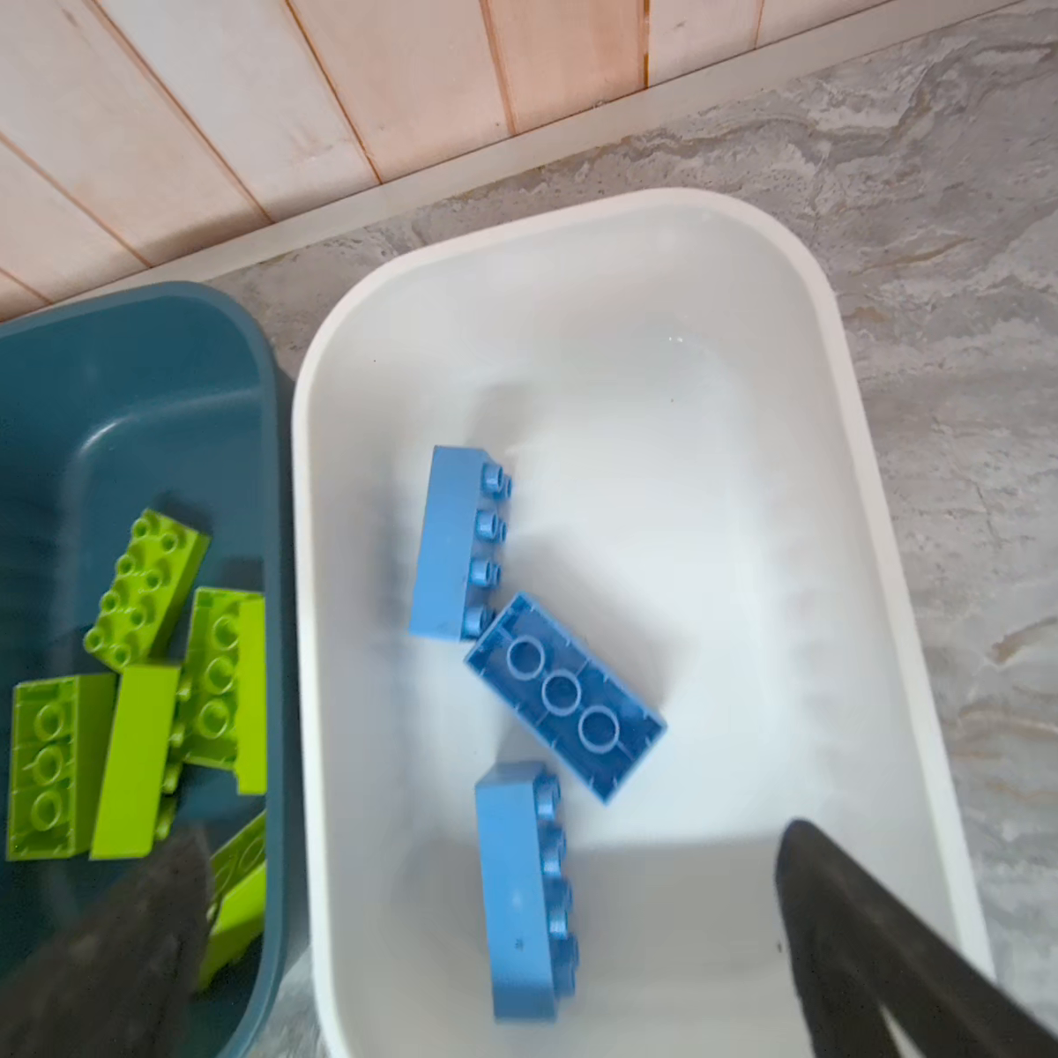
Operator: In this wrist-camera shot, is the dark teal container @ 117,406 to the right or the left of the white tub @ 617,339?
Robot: left
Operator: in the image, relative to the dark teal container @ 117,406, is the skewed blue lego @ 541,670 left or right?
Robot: right
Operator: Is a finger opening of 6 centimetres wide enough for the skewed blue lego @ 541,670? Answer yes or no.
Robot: yes
